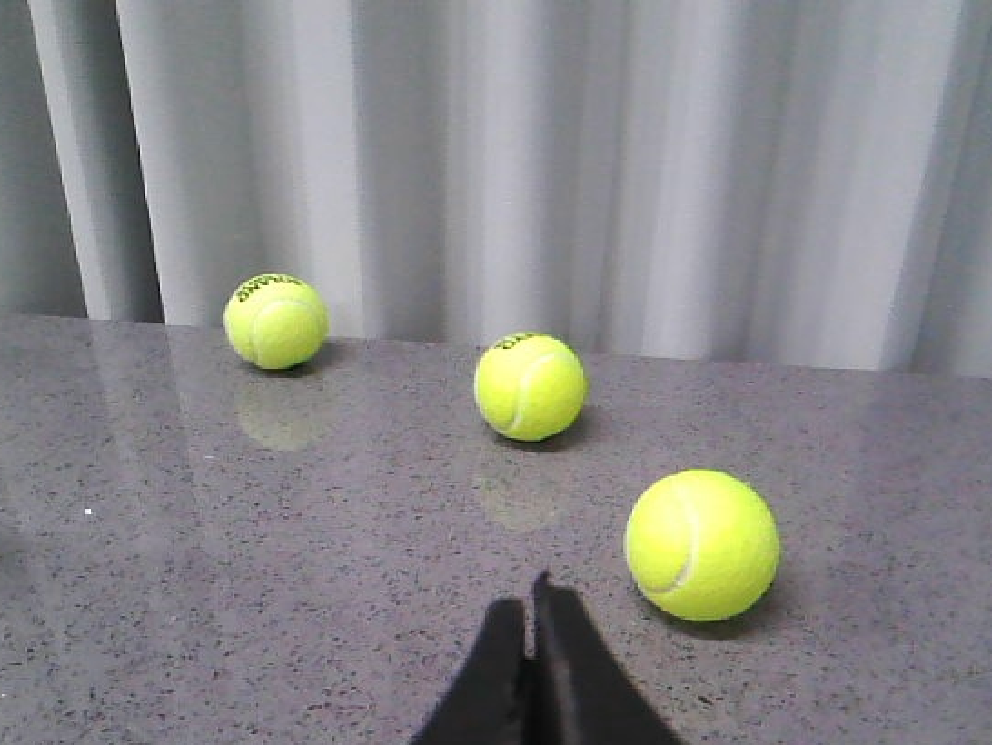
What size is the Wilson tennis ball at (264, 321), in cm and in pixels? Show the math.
Real span ≈ 6.9 cm
Edges: (224, 321), (327, 321)
Span in pixels = 327 − 224 = 103 px
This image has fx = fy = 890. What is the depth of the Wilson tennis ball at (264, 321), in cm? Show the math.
Distance from the camera = focal length × real span ÷ span in pixels = 890 × 6.9 ÷ 103 = 59.6 cm
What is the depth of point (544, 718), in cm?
9.1
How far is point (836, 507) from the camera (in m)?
0.498
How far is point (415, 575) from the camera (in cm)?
42.8
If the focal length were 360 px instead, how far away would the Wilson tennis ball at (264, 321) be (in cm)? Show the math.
Distance from the camera = focal length × real span ÷ span in pixels = 360 × 6.9 ÷ 103 = 24.1 cm
